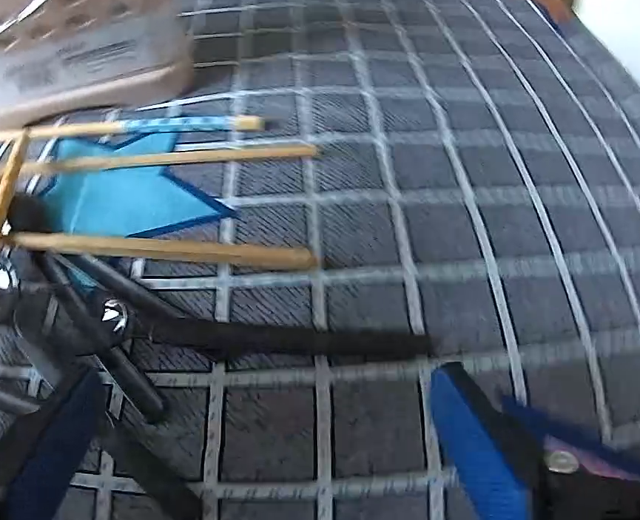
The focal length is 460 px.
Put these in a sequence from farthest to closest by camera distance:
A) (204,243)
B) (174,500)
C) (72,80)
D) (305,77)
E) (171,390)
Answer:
(305,77) → (72,80) → (204,243) → (171,390) → (174,500)

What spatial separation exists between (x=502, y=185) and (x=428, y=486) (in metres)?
0.150

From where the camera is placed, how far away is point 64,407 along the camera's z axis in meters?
0.080

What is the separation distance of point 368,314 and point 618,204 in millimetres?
164

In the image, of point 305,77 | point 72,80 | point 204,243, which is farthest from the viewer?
point 305,77

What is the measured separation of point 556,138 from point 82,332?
0.274 meters

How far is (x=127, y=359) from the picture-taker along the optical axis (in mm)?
161

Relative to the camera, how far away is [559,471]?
0.072 m

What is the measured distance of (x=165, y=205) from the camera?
0.207 metres

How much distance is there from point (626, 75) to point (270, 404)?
1.204ft

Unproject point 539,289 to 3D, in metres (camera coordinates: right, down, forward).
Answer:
(0.098, 0.013, 0.186)

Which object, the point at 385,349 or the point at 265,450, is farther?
the point at 385,349

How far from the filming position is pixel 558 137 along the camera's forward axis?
0.802 ft

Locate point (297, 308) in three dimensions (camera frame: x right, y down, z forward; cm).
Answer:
(-0.9, 1.9, 17.8)

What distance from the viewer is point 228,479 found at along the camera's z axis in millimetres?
140

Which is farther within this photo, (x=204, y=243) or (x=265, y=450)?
(x=204, y=243)

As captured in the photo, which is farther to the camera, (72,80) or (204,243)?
(72,80)

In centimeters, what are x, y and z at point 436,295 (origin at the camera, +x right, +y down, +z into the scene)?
(4.8, 1.5, 18.3)

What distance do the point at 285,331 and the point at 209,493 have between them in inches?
2.62

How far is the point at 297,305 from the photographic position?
180mm

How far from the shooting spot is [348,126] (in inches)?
9.45

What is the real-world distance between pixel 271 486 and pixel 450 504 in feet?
0.206

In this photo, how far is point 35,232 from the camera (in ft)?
0.637
